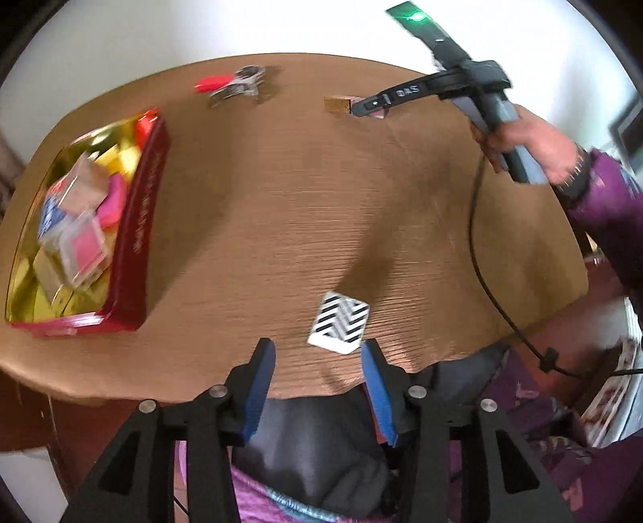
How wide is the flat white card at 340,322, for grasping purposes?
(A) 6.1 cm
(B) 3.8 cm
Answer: (B)
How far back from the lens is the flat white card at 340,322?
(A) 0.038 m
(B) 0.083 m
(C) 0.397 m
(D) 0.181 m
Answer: (D)
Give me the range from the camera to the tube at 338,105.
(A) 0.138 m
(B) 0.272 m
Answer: (B)
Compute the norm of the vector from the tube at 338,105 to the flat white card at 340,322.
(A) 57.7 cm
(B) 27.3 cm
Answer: (B)
